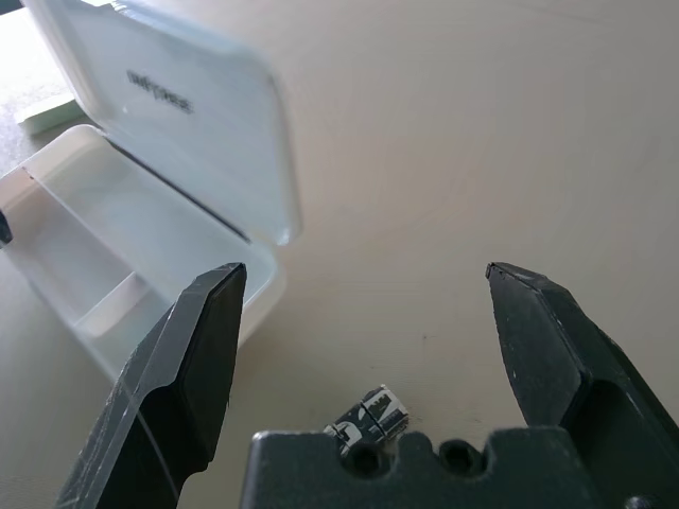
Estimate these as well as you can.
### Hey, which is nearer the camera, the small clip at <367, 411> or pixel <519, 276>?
pixel <519, 276>

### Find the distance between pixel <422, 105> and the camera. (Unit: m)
0.329

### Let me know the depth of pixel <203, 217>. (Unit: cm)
26.0

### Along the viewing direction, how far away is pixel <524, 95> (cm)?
32.3

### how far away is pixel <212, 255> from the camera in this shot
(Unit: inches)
9.5

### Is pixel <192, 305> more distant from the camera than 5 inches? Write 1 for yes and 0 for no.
0

